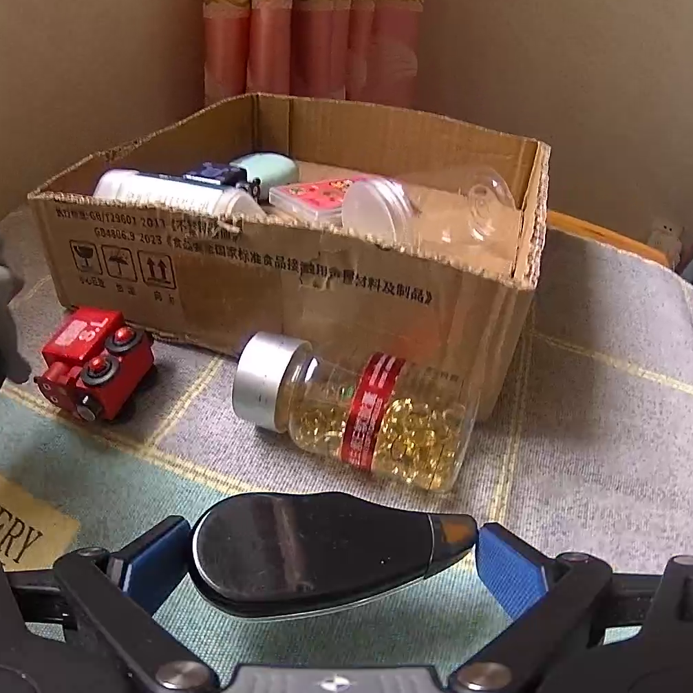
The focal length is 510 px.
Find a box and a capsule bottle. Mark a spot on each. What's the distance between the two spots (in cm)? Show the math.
Box: at (283, 274), depth ≈ 20.5 cm
Capsule bottle: at (358, 411), depth ≈ 18.5 cm
Offset in the image plane ≈ 6.3 cm
Depth offset = 20.5 − 18.5 = 2.0 cm
Straight-line distance = √(offset in the image plane² + depth offset²) = √(6.3² + 2.0²) = 6.6 cm
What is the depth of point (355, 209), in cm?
26.0
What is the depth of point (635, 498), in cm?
21.0
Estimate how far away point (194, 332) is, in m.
0.249
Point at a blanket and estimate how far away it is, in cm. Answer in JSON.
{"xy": [593, 418], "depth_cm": 24.3}
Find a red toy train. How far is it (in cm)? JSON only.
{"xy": [98, 369], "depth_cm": 20.4}
